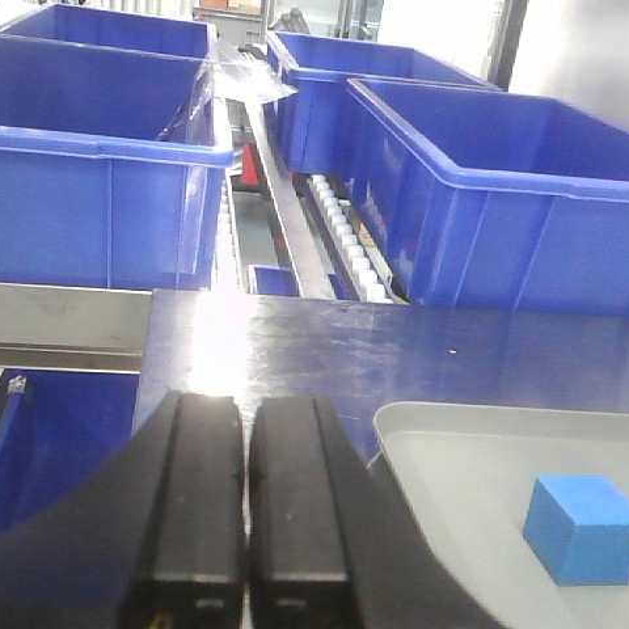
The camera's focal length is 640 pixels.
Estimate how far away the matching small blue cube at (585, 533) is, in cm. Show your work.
True span: about 5.1 cm
Endpoints: (585, 475), (585, 585)
Apparent span = 585 - 475 = 110 px
Distance from the camera = focal length * true span / apparent span = 640 * 5.1 / 110 = 29.7 cm
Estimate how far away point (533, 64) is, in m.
1.105
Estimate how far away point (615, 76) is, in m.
0.953
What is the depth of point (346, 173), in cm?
94.4
